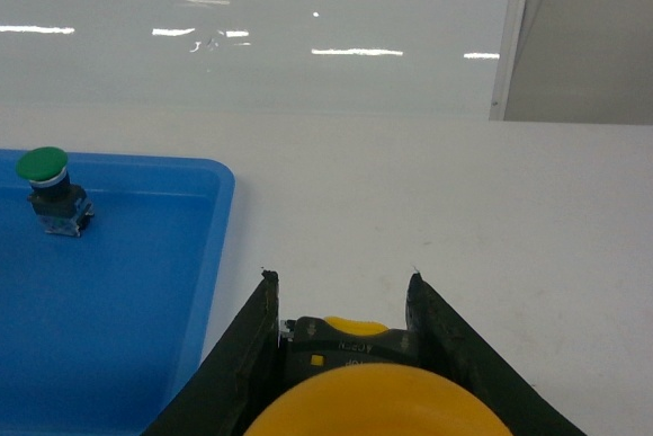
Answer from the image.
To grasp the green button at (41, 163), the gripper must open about 4 cm.
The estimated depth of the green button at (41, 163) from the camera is 36 cm.
